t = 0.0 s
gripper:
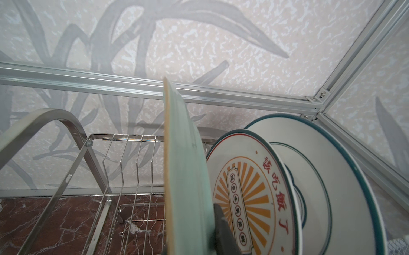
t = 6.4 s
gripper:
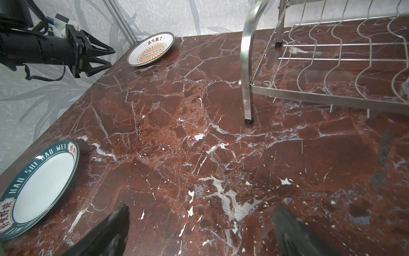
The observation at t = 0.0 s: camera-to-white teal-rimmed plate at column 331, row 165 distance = 0.12 meters.
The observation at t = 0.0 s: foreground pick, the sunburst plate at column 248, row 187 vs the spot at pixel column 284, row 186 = The spot at pixel column 284, row 186.
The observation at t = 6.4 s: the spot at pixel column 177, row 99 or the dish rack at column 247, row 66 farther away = The spot at pixel column 177, row 99.
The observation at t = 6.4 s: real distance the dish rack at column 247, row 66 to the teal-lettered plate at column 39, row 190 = 0.50 meters.
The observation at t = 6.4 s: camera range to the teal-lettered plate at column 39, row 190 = 0.33 meters.
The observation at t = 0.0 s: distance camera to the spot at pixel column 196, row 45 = 0.28 meters.
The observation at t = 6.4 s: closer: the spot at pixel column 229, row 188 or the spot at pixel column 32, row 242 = The spot at pixel column 229, row 188.
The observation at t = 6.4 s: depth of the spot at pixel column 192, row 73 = 0.41 meters.
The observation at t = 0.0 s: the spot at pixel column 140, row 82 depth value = 0.28 meters.
